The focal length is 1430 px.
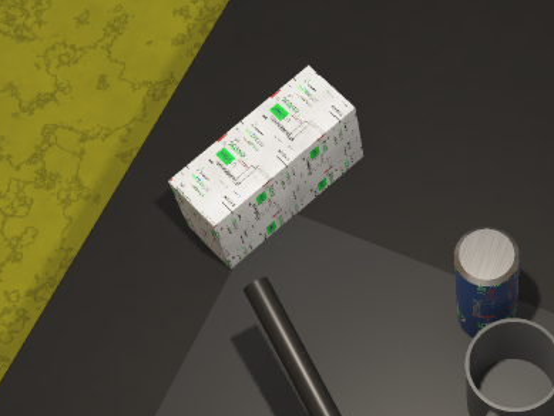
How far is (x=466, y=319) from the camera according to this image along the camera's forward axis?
1.228 metres

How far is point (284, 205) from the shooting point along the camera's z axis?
4.287 feet

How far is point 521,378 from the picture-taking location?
123.3 cm

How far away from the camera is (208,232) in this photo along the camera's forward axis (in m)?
1.280

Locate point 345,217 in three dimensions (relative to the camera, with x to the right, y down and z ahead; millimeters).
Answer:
(63, 9, 1330)

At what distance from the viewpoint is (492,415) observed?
3.748 ft

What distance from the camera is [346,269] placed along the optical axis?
130.4 cm

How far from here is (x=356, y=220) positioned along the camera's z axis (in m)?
1.327

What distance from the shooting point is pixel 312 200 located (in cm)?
134.2

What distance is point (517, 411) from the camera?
1128 millimetres
